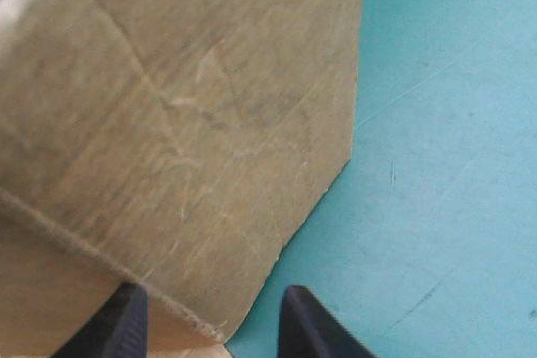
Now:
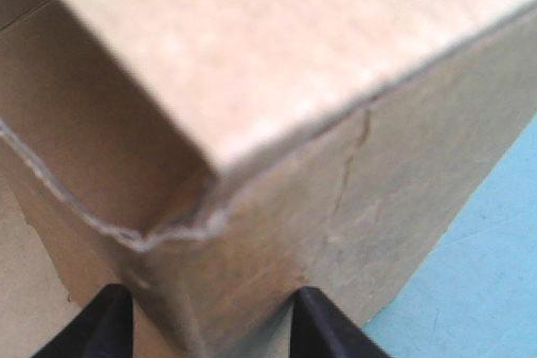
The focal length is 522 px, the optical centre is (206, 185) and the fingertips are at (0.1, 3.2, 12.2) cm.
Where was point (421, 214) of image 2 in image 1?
[296, 61]
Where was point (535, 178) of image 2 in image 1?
[473, 14]
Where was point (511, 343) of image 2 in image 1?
[469, 178]
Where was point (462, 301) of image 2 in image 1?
[415, 149]
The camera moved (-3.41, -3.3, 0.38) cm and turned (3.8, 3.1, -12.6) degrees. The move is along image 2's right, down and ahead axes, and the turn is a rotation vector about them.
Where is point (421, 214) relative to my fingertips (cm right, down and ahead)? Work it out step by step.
Same point in image 1: (296, 61)
Lens distortion: small
Corrected for the turn = (296, 61) rotated by (-3.8, -3.1, 12.6) degrees = (287, 117)
Shift in x = 287 - 421 = -134 px
Pixels from centre = 287 - 206 = 81 px
Depth = (focal length * move right - pixels from centre * move ahead) / shift = (522 * (-3.41) - 81 * 0.38) / (-134) = (-1780.02 - 30.78) / (-134) = -1810.8 / (-134) = 13.5 cm
Right of the camera = (x - centre x) * depth / focal length = (421 - 206) * 13.5 / 522 = 5.6 cm
Down from the camera = (y - centre y) * depth / focal length = (214 - 185) * 13.5 / 522 = 0.8 cm
From the fingertips = (right, down, depth) - fingertips = (5.6, 0.8, 13.5) - (0.1, 3.2, 12.2) = (5.5, -2.4, 1.3) cm
Between the fingers? no
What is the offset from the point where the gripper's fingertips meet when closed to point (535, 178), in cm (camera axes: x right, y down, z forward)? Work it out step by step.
Same point in image 1: (473, 14)
Lens distortion: small
Corrected for the turn = (473, 14) rotated by (-3.8, -3.1, 12.6) degrees = (460, 112)
Shift in x = 460 - 535 = -75 px
Pixels from centre = 460 - 206 = 254 px
Depth = (focal length * move right - pixels from centre * move ahead) / shift = (522 * (-3.41) - 254 * 0.38) / (-75) = (-1780.02 - 96.52) / (-75) = -1876.54 / (-75) = 25.0 cm
Right of the camera ≈ 15.5 cm
Down from the camera ≈ -0.3 cm
From the fingertips = (right, down, depth) - fingertips = (15.5, -0.3, 25.0) - (0.1, 3.2, 12.2) = (15.4, -3.5, 12.8) cm
Between the fingers? no
